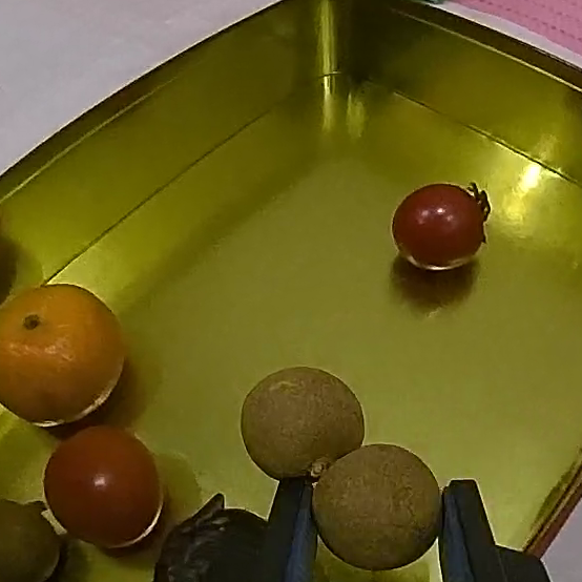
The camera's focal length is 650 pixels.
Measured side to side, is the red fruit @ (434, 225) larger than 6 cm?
No

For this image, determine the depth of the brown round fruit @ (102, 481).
14.4 cm

